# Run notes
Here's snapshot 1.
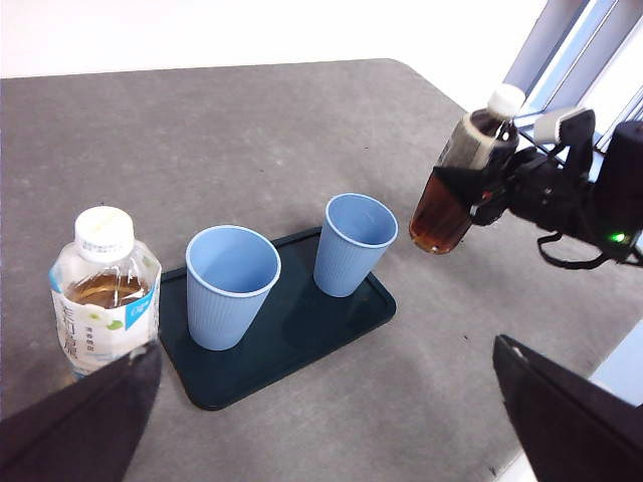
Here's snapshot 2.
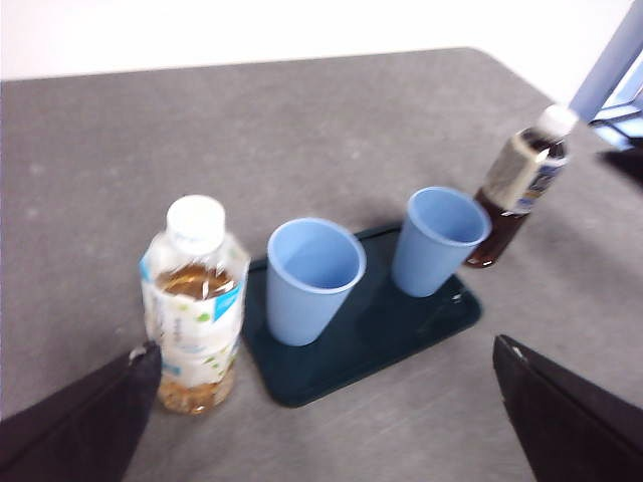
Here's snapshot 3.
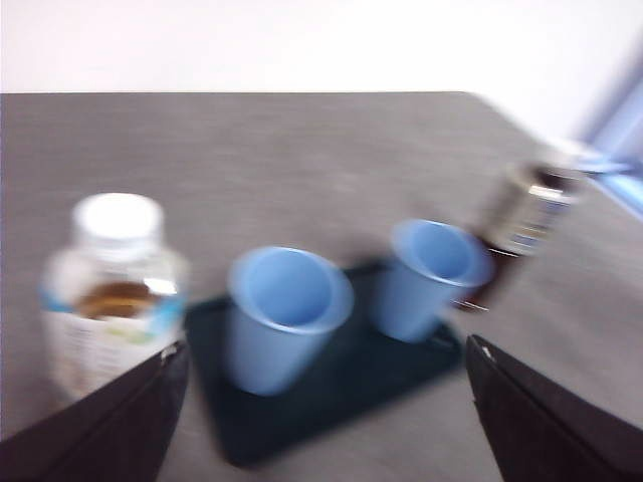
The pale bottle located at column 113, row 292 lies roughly 5.3in from the fingertips.
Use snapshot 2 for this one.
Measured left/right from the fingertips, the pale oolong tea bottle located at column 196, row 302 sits 3.1in to the left.
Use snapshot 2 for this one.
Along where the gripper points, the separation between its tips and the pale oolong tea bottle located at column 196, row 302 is 5.2in.
